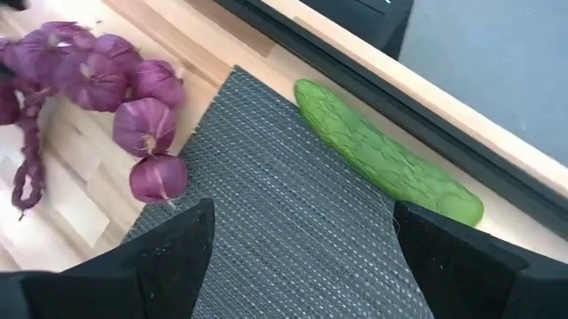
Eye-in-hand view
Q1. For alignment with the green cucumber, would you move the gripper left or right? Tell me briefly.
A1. With the gripper as reference, the green cucumber sits to the right.

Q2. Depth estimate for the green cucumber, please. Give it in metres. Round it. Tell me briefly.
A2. From the lens, the green cucumber is about 0.21 m away.

